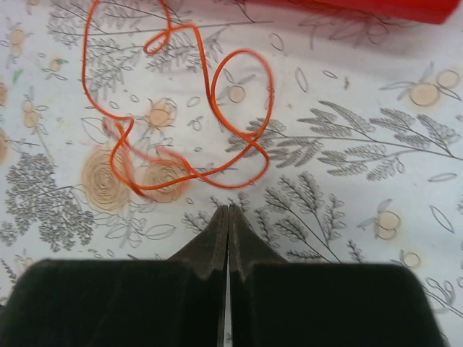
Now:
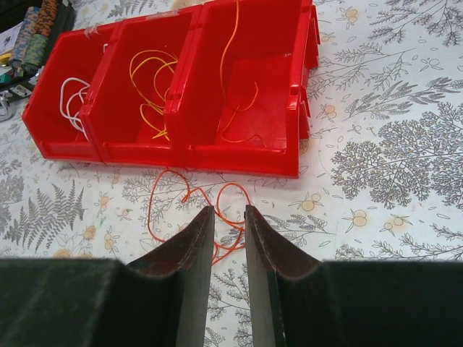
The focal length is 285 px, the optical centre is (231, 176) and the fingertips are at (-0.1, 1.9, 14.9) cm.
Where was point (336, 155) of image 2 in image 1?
out of view
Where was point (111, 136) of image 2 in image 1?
out of view
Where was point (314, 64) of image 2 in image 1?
out of view
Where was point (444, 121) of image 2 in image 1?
out of view
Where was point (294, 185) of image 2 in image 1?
[404, 46]
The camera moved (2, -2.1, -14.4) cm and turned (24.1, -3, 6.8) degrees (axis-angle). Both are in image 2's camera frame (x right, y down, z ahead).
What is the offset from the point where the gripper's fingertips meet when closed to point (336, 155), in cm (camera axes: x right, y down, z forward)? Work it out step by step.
Match in image 1: out of view, so can't triangulate
Estimated depth ≈ 28.0 cm
Right of the camera = (x - centre x) · depth / focal length = (336 - 231) · 28.0 / 285 = 10.3 cm
Down from the camera = (y - centre y) · depth / focal length = (155 - 176) · 28.0 / 285 = -2.1 cm
Offset = (right, down, depth) - fingertips = (10.3, -2.1, 28.0) - (-0.1, 1.9, 14.9) = (10.4, -4.0, 13.1) cm
If I closed now, would that point be between the fingertips? no
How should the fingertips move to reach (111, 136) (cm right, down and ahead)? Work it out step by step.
Match in image 1: out of view, so can't triangulate
Estimated depth ≈ 34.6 cm
Right of the camera = (x - centre x) · depth / focal length = (111 - 231) · 34.6 / 285 = -14.6 cm
Down from the camera = (y - centre y) · depth / focal length = (136 - 176) · 34.6 / 285 = -4.9 cm
Offset = (right, down, depth) - fingertips = (-14.6, -4.9, 34.6) - (-0.1, 1.9, 14.9) = (-14.5, -6.8, 19.7) cm
If I closed now, would that point be between the fingertips? no
